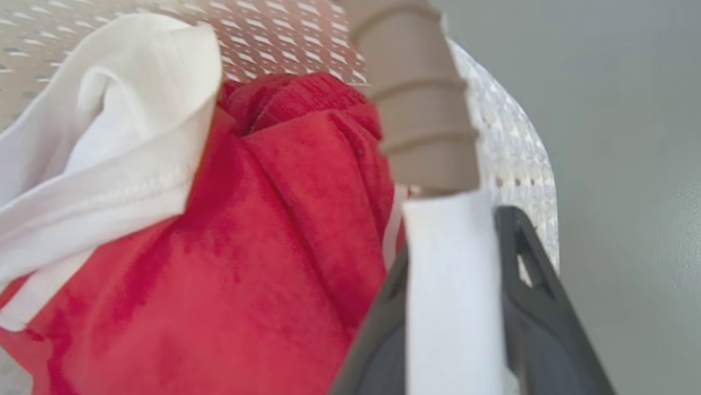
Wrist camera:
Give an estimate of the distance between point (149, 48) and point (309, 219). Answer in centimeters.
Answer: 6.9
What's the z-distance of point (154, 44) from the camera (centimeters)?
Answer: 16.2
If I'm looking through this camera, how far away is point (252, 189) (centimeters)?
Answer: 15.8
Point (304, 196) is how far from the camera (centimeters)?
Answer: 15.7
